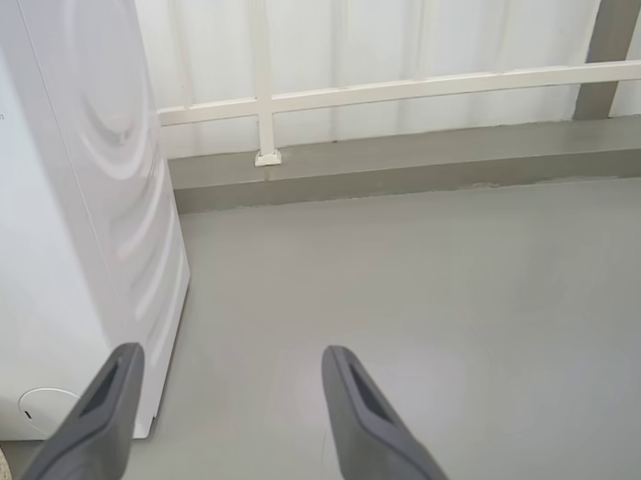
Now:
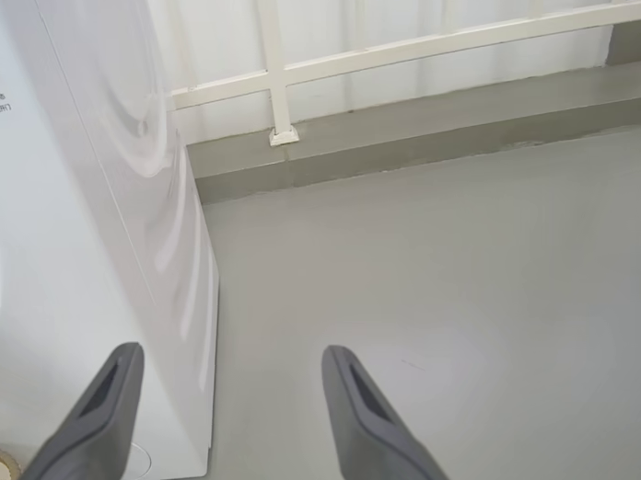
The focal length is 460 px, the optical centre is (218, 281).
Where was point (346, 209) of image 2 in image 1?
[314, 228]
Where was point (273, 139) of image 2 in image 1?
[257, 160]
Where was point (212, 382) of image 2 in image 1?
[165, 365]
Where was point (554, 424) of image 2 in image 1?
[446, 425]
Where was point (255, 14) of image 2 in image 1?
[251, 45]
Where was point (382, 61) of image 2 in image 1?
[362, 98]
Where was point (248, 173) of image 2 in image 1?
[231, 187]
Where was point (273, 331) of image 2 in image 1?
[227, 328]
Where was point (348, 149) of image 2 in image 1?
[323, 175]
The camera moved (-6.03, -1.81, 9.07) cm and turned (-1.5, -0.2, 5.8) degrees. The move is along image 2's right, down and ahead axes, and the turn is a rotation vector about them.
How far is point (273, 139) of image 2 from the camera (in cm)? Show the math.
In image 1: (257, 160)
Lens distortion: small
Without the rotation = (257, 160) rotated by (1.5, 0.2, -5.8) degrees = (246, 144)
Disparity in x = 246 - 273 = -27 px
Pixels from centre = 246 - 218 = 28 px
Depth = (focal length · move right - pixels from centre · move ahead) / disparity = (460 · (-6.03) - 28 · 9.07) / (-27) = (-2773.8 - 253.96) / (-27) = -3027.76 / (-27) = 112.1 cm
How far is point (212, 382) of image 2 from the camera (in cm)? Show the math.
In image 1: (165, 365)
Lens distortion: small
Without the rotation = (165, 365) rotated by (1.5, 0.2, -5.8) degrees = (175, 357)
Disparity in x = 175 - 212 = -37 px
Pixels from centre = 175 - 218 = -43 px
Depth = (focal length · move right - pixels from centre · move ahead) / disparity = (460 · (-6.03) - (-43) · 9.07) / (-37) = (-2773.8 - (-390.01)) / (-37) = -2383.79 / (-37) = 64.4 cm
